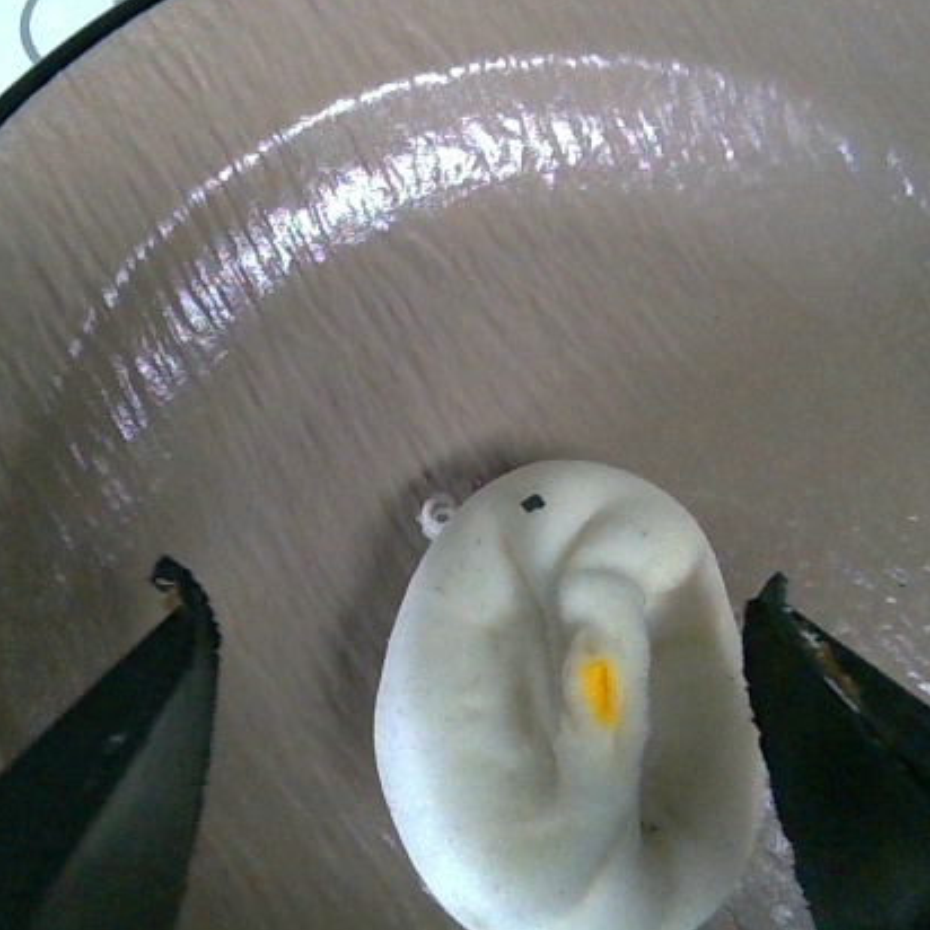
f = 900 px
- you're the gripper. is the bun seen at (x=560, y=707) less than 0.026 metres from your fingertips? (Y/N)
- Y
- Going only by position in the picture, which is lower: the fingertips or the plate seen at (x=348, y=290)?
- the fingertips
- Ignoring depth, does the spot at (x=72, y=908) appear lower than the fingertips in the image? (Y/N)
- Y
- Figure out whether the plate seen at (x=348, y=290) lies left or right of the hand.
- left
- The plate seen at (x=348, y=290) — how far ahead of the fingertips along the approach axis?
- 6.0 centimetres
